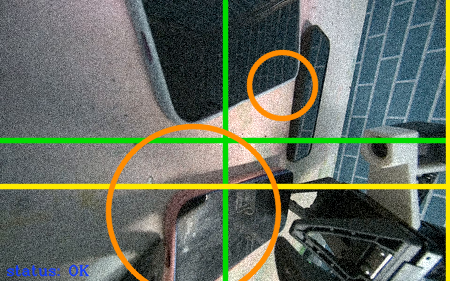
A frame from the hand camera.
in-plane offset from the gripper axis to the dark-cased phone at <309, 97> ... 0.119 m right / 0.057 m up
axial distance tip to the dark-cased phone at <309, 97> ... 0.146 m
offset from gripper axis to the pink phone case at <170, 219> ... 0.027 m left / 0.015 m up
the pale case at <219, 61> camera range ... 0.090 m
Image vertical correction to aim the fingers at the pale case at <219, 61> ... up
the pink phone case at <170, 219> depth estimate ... 0.091 m
